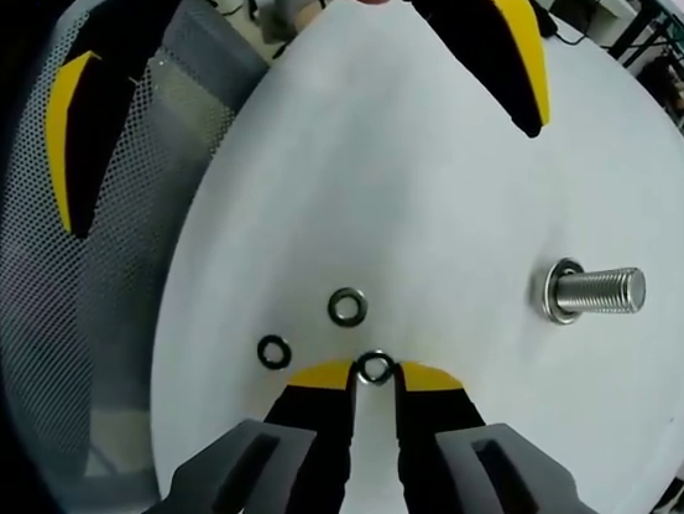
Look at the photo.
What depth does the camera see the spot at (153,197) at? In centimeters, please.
14.0 centimeters
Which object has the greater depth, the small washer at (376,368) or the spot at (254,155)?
the spot at (254,155)
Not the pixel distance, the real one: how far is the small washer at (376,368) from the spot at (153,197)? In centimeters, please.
17.3 centimeters
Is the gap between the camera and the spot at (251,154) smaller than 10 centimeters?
no
